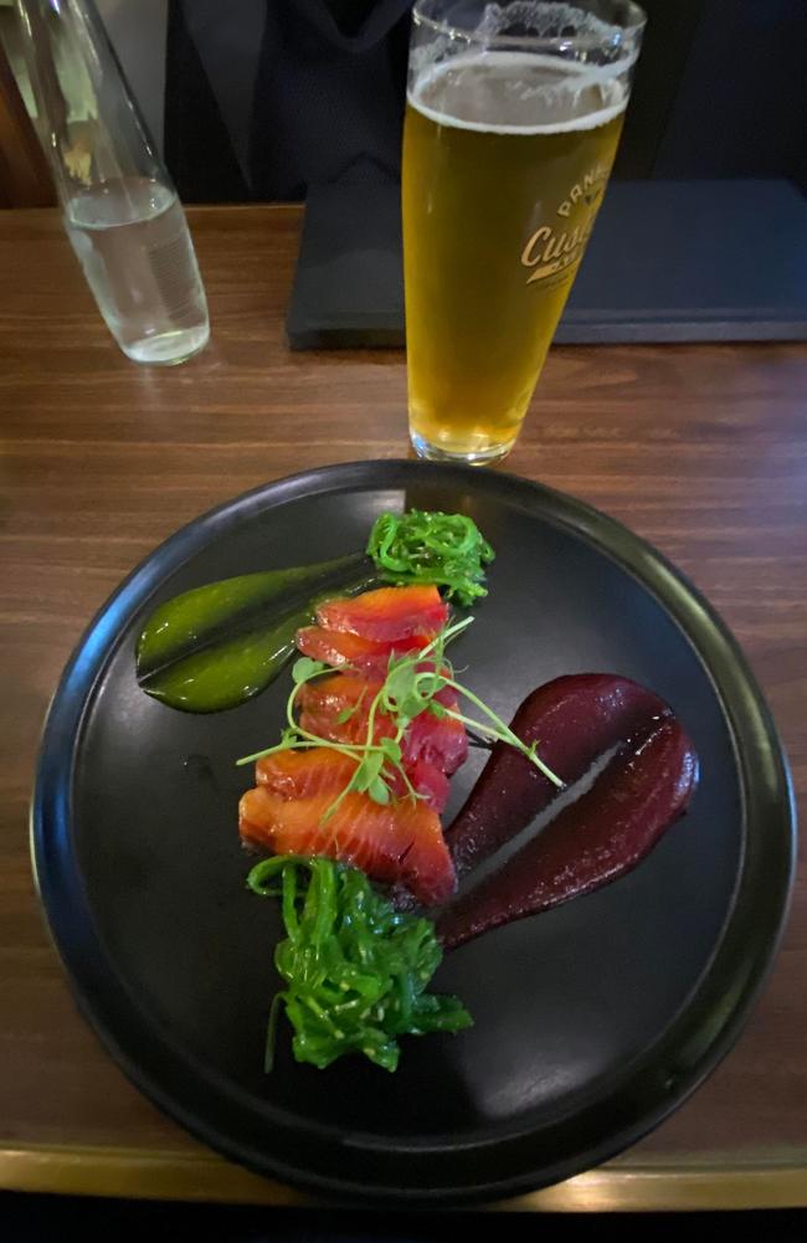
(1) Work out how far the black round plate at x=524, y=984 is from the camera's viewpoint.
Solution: ~31.7 cm.
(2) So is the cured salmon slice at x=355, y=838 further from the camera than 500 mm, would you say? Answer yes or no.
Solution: No.
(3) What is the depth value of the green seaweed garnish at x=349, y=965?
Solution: ~30.4 cm.
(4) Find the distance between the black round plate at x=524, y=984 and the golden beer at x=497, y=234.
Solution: ~27.2 cm.
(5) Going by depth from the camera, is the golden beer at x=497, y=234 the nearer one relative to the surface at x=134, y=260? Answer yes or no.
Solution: Yes.
